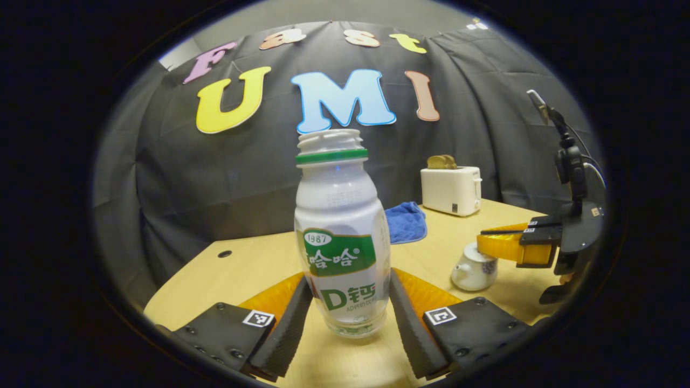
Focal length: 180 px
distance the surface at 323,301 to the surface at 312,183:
93 mm
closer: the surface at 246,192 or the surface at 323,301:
the surface at 323,301
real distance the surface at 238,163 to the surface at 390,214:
625 mm
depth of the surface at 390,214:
604 mm
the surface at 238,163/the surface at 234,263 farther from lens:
the surface at 238,163
